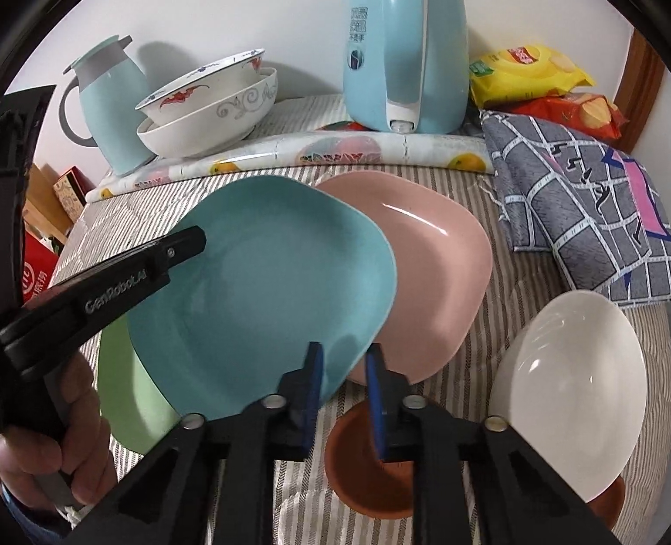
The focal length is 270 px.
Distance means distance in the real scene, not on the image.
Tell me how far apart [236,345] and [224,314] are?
0.072ft

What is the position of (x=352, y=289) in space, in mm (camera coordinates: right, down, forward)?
(9, 9, 145)

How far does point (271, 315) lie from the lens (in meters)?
0.149

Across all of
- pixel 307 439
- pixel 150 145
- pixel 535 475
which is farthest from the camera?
pixel 150 145

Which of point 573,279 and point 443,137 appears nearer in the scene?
point 573,279

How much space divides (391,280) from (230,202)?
4.62 inches

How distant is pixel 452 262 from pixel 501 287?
0.141ft

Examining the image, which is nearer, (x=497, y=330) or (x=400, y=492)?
(x=400, y=492)

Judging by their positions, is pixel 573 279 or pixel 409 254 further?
pixel 409 254

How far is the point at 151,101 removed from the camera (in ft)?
0.623

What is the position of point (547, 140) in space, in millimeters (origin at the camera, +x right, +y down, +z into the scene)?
(190, -123, 164)

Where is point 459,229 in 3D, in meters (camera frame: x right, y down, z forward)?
(0.089, -0.031, 0.177)

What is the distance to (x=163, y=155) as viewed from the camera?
0.257m

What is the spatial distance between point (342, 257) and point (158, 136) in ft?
0.827

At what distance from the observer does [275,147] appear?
241mm

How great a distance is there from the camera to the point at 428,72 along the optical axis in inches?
7.30

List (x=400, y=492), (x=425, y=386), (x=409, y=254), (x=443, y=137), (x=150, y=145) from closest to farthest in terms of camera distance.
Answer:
(x=400, y=492)
(x=425, y=386)
(x=409, y=254)
(x=443, y=137)
(x=150, y=145)

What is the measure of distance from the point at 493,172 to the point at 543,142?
0.063 meters

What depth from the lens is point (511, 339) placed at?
15.3cm

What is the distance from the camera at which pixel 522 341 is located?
10.0cm

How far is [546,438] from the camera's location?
0.368ft

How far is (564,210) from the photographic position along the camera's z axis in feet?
0.428

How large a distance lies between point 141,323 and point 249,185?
112 millimetres
